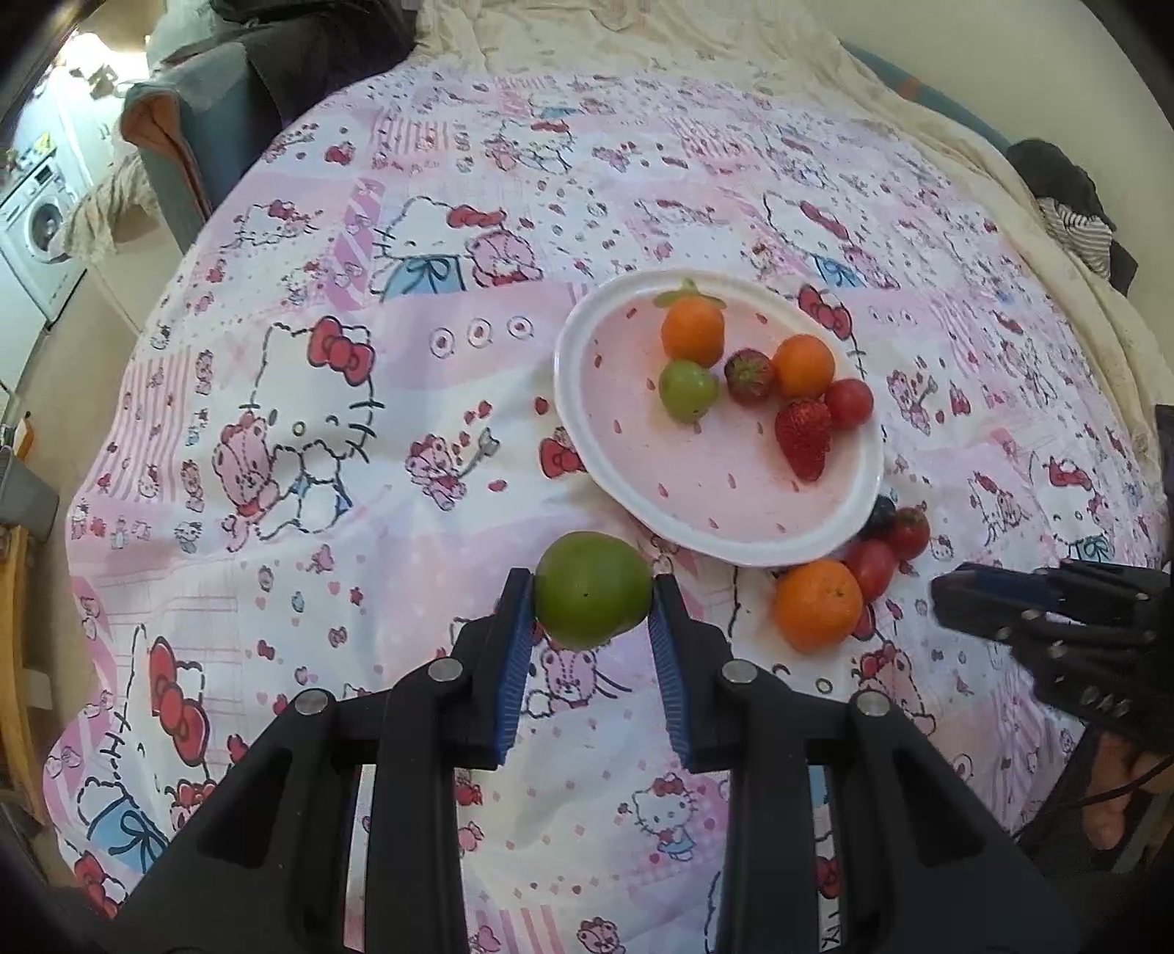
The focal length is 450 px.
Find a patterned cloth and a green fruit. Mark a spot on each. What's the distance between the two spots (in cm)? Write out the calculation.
Patterned cloth: pixel (328, 468), depth ≈ 20.0 cm
Green fruit: pixel (593, 584), depth ≈ 10.4 cm
Gap across the image ≈ 13.5 cm
Depth gap = 20.0 - 10.4 = 9.6 cm
Straight-line distance = √(gap across the image² + depth gap²) = √(13.5² + 9.6²) = 16.6 cm
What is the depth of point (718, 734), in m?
0.065
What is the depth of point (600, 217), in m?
0.310
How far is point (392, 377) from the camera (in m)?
0.218
